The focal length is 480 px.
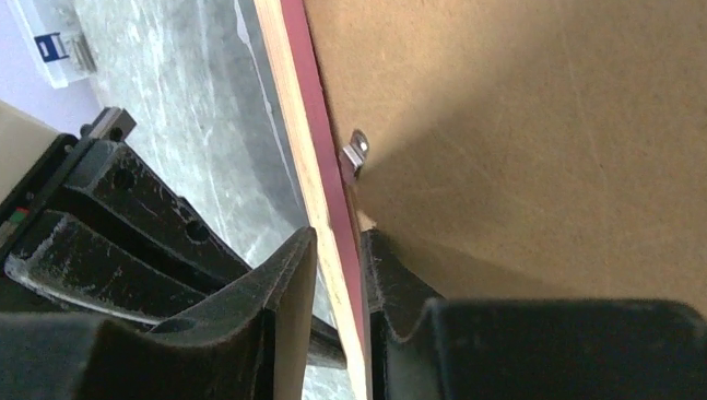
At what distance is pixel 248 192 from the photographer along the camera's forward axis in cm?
27.3

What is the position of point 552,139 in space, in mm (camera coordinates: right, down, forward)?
(36, -11, 86)

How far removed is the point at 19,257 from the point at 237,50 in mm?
118

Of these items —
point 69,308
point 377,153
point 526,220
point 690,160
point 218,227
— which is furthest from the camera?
point 218,227

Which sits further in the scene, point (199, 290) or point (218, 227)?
point (218, 227)

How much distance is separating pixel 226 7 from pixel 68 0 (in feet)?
1.287

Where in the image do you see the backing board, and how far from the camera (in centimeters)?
(563, 82), 7.9 centimeters

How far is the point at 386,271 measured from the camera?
0.104m

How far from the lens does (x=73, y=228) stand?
0.146 meters

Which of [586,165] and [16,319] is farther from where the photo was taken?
[586,165]

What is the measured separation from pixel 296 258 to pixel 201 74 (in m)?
0.180

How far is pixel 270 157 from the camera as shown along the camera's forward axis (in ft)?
0.745

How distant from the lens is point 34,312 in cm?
15.1

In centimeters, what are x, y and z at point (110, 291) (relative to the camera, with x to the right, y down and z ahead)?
(-7.8, 2.9, 15.5)

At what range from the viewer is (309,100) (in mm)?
141

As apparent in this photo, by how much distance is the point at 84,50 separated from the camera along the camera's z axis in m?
0.503

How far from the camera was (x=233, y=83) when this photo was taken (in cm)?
22.6

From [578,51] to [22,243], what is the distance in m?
0.155
